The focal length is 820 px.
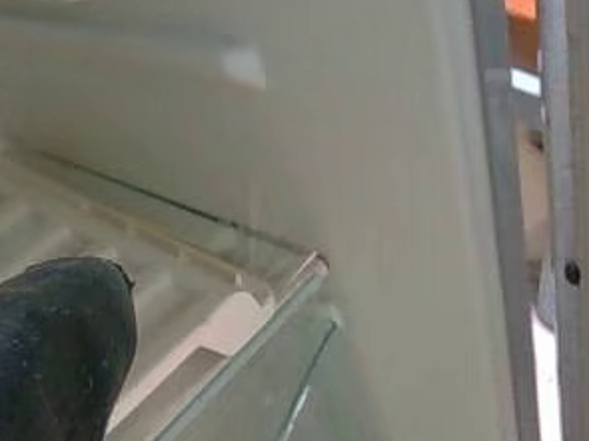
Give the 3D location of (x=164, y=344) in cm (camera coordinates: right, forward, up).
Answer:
(-5.1, 32.3, -4.9)

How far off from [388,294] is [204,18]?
13.9cm

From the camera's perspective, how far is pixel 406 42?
271mm

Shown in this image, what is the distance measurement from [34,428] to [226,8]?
0.25m

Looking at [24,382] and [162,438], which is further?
[162,438]

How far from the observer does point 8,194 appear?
1.504 ft

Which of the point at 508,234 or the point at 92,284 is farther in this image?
the point at 508,234

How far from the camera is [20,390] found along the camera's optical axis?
0.07 m

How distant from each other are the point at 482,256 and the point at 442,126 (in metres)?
0.06

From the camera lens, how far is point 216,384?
33.8 centimetres

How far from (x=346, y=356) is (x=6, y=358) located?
341 millimetres

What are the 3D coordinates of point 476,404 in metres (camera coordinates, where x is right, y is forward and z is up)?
(0.085, 0.372, -0.085)

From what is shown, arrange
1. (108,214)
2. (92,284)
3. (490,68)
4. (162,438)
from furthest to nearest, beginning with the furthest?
(108,214)
(162,438)
(490,68)
(92,284)

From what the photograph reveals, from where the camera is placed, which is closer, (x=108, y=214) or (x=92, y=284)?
(x=92, y=284)

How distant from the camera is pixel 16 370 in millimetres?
71

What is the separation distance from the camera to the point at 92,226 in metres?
0.41

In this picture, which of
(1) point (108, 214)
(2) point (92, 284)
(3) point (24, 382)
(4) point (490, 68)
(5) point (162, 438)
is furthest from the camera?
(1) point (108, 214)

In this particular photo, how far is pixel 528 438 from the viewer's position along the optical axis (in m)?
0.37

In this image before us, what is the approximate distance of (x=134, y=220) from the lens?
400 mm

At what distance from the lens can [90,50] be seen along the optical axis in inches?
15.00

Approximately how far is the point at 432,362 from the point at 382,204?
0.293ft

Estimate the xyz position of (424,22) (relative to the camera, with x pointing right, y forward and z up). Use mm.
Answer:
(42, 262, 63)

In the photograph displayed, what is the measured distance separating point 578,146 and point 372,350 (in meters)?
0.17
